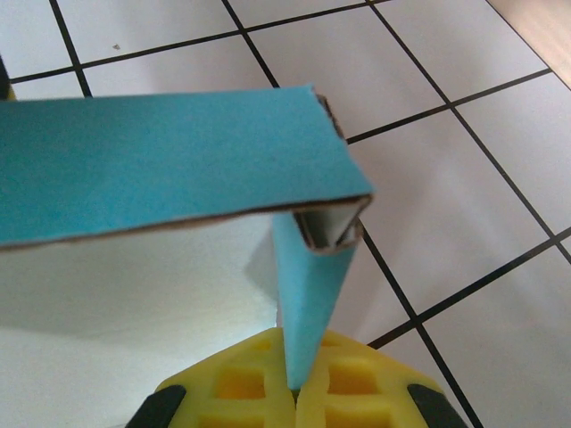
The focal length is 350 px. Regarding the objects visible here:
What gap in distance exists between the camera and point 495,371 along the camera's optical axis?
16.0 centimetres

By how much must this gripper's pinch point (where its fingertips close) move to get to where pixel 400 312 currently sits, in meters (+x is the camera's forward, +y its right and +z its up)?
(0.072, 0.052, -0.010)

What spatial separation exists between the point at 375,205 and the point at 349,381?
128 millimetres

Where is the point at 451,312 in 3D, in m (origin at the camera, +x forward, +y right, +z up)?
(0.168, 0.080, -0.046)

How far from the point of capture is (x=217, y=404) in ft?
0.189

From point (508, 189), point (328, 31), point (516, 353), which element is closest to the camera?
point (516, 353)

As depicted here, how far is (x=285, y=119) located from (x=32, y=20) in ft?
0.783

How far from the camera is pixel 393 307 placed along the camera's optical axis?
0.165 m

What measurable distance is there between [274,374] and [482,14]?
0.312 meters

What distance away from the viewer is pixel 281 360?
71mm

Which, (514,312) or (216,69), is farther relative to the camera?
(216,69)

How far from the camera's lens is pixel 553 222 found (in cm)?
19.8

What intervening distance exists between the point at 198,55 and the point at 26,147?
0.642 feet

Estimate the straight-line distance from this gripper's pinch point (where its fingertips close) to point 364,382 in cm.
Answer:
2.7

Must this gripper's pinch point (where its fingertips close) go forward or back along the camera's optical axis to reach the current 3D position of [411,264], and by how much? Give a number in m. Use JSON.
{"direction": "forward", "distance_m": 0.082}

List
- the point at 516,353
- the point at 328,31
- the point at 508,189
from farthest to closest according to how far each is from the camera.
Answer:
the point at 328,31 → the point at 508,189 → the point at 516,353

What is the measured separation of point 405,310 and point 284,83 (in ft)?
0.474

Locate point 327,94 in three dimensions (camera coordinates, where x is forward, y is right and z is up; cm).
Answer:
(21.3, 2.6, 7.4)

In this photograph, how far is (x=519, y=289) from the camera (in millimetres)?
178

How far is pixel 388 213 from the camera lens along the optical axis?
0.185 metres

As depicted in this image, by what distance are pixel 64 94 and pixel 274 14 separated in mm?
139

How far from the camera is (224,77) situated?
20.7 cm

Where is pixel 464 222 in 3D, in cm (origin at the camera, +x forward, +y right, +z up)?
(19.0, 9.7, -0.3)

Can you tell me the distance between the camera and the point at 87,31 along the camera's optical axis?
20.6cm

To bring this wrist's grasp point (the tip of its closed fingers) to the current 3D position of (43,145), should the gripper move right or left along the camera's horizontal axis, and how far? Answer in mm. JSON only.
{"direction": "left", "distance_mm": 29}

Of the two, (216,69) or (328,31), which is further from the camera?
(328,31)
